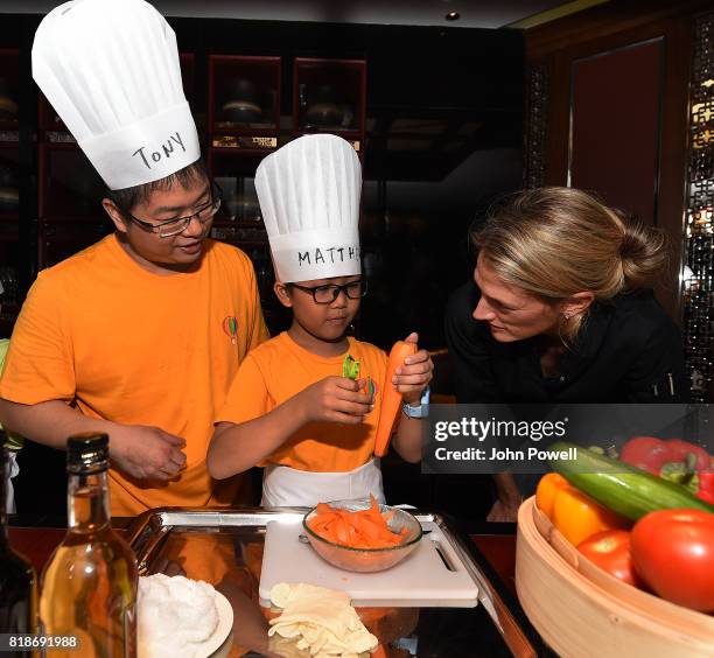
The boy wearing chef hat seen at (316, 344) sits 2.09 m from the camera.
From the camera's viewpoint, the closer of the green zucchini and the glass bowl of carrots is the green zucchini.
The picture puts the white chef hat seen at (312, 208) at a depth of 2.05 m.
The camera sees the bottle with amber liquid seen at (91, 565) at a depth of 0.99 m.
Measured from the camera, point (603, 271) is 2.10 m away.
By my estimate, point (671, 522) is 1.03 m from the camera.
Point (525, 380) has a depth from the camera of 2.31 m.
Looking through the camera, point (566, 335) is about 2.21 m away.
